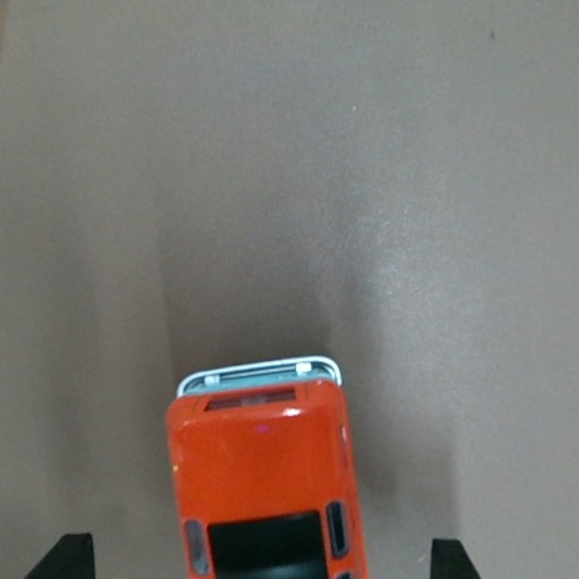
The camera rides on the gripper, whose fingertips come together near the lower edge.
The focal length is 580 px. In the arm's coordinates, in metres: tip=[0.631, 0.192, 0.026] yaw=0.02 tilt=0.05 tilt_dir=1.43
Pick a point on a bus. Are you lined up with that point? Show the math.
Bus: at (270, 550)
Going straight down, the gripper lands at: (268, 552)
Error right in the picture ~ 0.001 m
Error up in the picture ~ 0.013 m
Picture right, in the arm's axes = (cos(yaw), sin(yaw)) = (cos(0.02), sin(0.02)) = (1.000, 0.020)
Picture up, in the arm's axes = (-sin(yaw), cos(yaw)) = (-0.020, 1.000)
Move = error right * picture right + error up * picture up = 0.001 * (1.000, 0.020) + 0.013 * (-0.020, 1.000) = (0.001, 0.013) m
Goal = tip + move = (0.631, 0.192) + (0.001, 0.013) = (0.632, 0.205) m
Length of the move = sqrt(0.001**2 + 0.013**2) = 0.013 m
Lined up (within 0.02 m)? 0.013 < 0.02, so yes
